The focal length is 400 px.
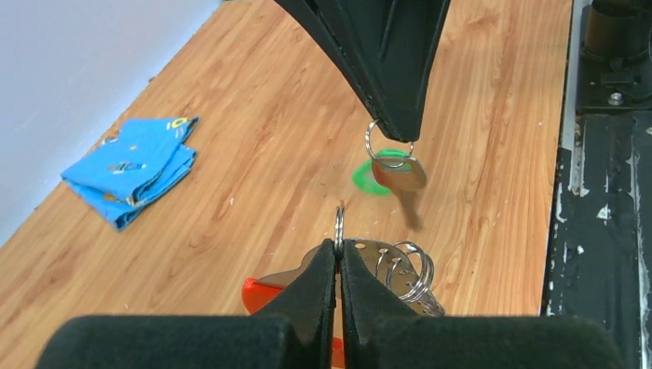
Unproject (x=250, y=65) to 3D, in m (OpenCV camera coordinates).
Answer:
(-0.132, -0.207, 0.711)

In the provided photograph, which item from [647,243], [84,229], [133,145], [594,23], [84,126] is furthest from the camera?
[84,126]

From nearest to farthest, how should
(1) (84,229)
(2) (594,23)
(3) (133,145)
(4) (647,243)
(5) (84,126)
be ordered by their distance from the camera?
(4) (647,243) → (2) (594,23) → (1) (84,229) → (3) (133,145) → (5) (84,126)

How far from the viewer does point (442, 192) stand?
412 mm

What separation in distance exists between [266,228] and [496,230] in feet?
0.80

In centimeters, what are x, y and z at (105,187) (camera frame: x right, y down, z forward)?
(-30.4, 0.5, 56.2)

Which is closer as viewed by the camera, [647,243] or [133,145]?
[647,243]

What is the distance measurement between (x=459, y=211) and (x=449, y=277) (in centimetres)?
7.3

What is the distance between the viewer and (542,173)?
389mm

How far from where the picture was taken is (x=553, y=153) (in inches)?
15.76

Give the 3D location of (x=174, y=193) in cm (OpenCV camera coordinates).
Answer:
(-20.5, 1.2, 55.2)

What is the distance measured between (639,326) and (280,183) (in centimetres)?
37.4

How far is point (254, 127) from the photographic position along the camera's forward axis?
1.934 feet

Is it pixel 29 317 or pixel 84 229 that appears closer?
pixel 29 317

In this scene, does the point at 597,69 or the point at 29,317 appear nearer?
the point at 597,69

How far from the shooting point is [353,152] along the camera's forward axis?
493 mm

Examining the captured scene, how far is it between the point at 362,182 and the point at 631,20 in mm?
315

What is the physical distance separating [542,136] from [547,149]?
20 millimetres

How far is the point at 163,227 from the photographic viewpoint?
1.688ft

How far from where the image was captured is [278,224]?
457 mm

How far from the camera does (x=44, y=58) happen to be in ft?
2.15

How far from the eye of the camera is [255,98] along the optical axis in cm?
63.7

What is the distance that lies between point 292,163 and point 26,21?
484mm
